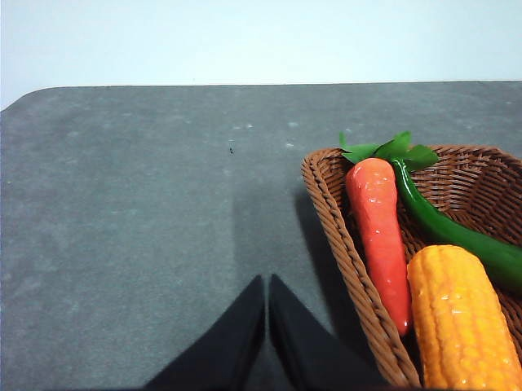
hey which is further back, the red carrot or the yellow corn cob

The red carrot

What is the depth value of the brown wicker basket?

About 350 millimetres

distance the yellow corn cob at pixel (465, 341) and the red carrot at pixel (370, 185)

About 139 millimetres

